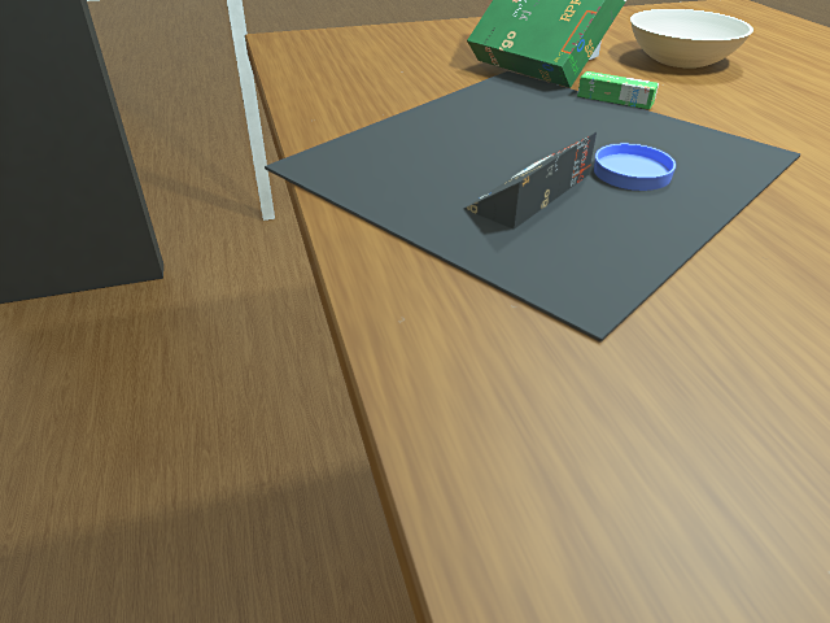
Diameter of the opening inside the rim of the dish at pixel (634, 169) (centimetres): 6 centimeters
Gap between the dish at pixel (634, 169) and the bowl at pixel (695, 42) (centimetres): 23 centimeters
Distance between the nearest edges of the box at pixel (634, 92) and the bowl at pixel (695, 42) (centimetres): 10 centimeters
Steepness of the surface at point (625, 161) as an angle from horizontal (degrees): 0 deg
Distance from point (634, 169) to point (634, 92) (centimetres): 14 centimeters
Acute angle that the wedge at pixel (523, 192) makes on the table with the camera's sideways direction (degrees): 50 deg
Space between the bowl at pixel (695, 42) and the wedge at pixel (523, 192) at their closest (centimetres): 27 centimeters
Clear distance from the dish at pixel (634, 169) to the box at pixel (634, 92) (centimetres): 11 centimeters
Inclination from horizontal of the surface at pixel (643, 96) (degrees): 89 deg
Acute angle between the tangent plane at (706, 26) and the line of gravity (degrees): 31 deg
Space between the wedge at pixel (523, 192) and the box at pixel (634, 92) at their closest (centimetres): 15 centimeters
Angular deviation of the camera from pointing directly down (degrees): 51 deg
